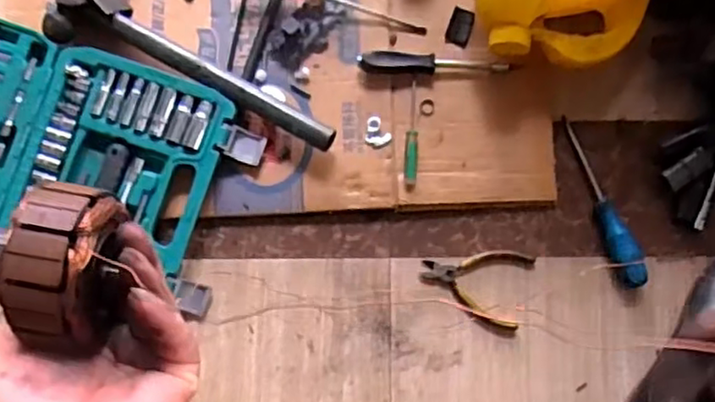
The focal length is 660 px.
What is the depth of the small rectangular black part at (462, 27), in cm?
71.0
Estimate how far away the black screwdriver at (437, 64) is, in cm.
70.1
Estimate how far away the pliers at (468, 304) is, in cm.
69.8
